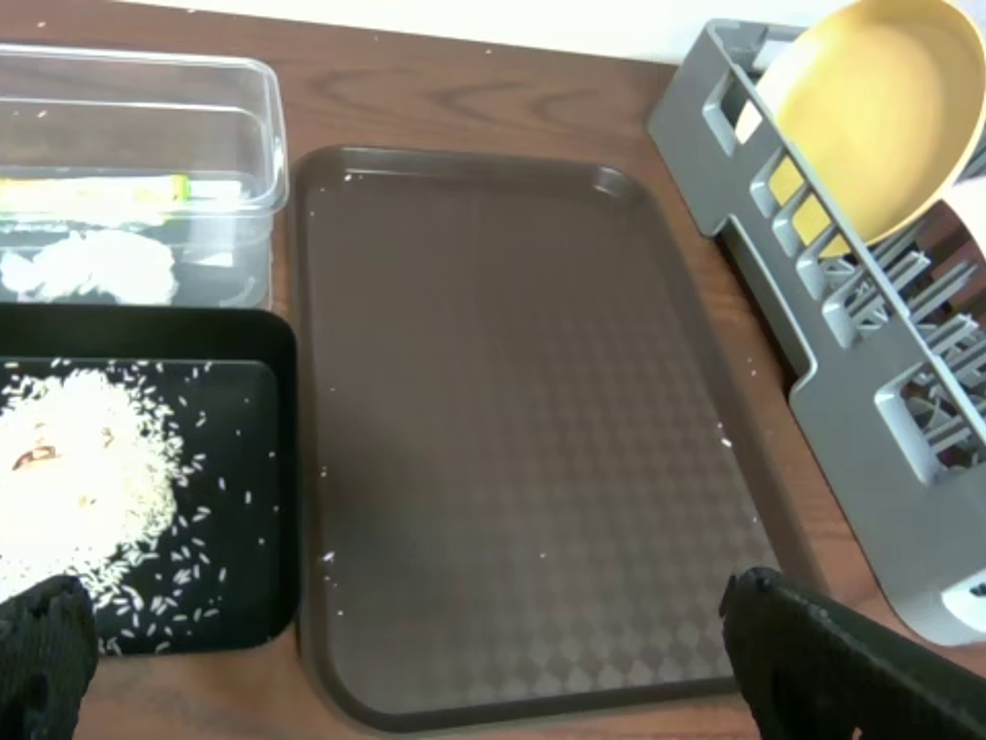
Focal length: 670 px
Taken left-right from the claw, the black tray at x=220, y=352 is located 4.4 inches to the left.
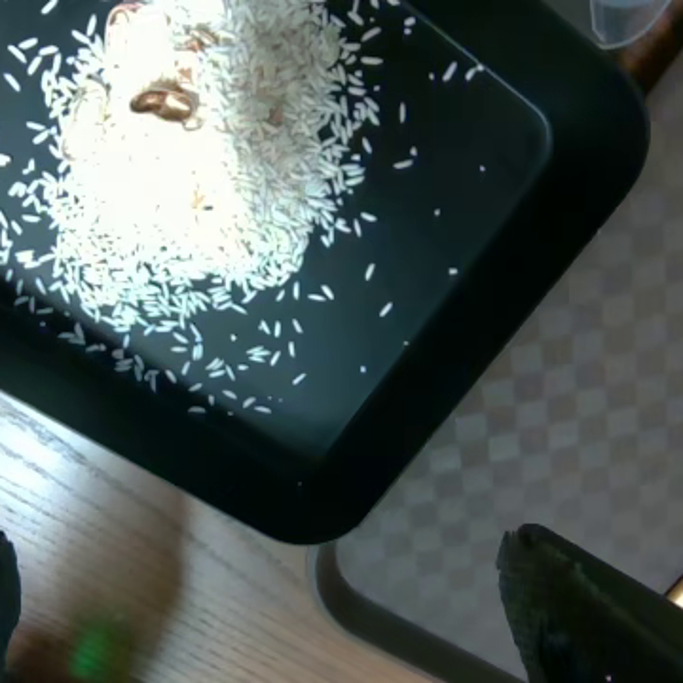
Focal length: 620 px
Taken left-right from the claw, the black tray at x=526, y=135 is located 3.8 inches to the right.
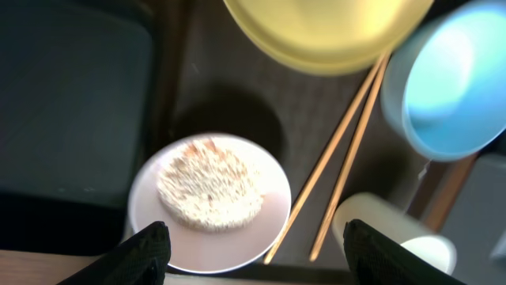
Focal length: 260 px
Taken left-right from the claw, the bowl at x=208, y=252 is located 1.6 inches to the left.
